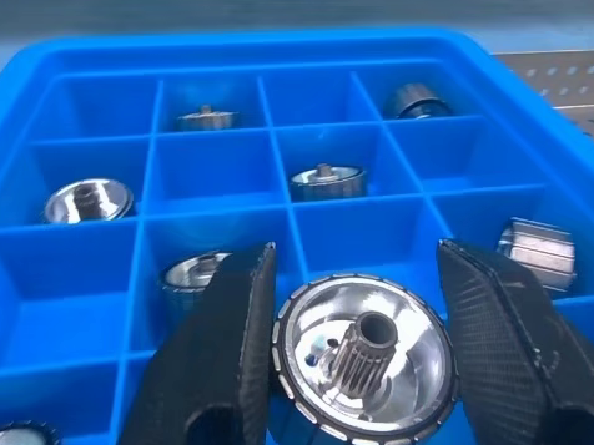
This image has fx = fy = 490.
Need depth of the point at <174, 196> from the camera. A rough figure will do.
22 centimetres
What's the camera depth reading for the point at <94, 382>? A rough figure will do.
13 centimetres
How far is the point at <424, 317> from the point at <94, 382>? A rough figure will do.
9 centimetres
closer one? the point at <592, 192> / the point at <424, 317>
the point at <424, 317>
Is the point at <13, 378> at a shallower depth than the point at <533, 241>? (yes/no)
yes
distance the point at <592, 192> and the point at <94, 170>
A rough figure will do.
20 centimetres
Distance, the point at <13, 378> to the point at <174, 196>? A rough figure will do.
11 centimetres
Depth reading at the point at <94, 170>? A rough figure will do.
21 centimetres
